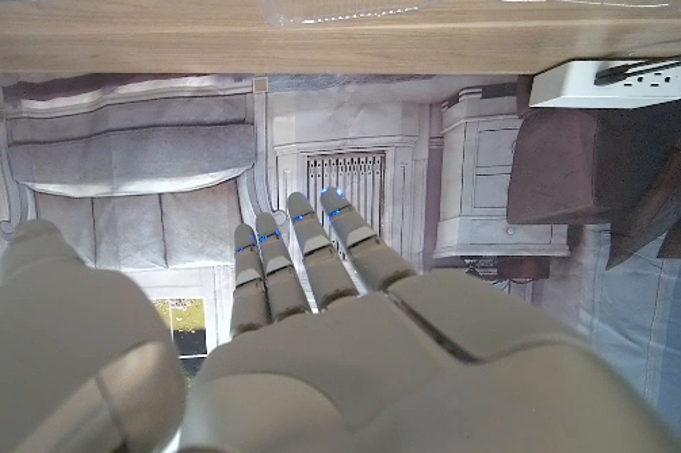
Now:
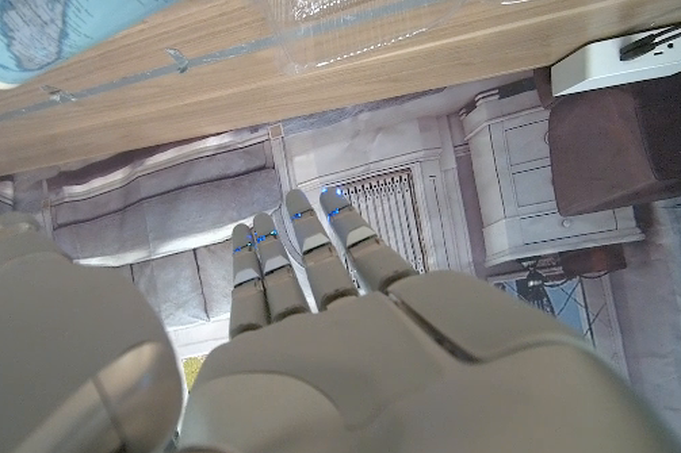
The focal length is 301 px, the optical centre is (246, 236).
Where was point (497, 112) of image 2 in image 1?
[476, 112]
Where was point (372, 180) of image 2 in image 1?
[347, 156]
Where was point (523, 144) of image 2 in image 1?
[491, 148]
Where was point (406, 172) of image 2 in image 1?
[381, 154]
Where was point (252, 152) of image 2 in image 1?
[233, 102]
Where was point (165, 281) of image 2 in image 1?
[126, 222]
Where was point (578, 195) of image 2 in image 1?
[527, 206]
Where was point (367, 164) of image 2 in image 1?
[345, 139]
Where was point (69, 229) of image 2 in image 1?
[26, 148]
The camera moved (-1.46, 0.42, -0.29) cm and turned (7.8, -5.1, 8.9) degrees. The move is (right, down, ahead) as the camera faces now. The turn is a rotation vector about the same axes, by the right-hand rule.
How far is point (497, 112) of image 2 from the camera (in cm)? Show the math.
In image 1: (476, 112)
Lens distortion: small, but non-square pixels can throw off triangulation
Depth: about 50.0 cm
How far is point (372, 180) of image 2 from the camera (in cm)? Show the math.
In image 1: (347, 156)
Lens distortion: small
Without the rotation = (347, 156) rotated by (-7.8, 5.1, -8.9) degrees = (363, 180)
Parallax in x = 363 - 372 = -9 px, too small to triangulate
Depth: about 55.0 cm
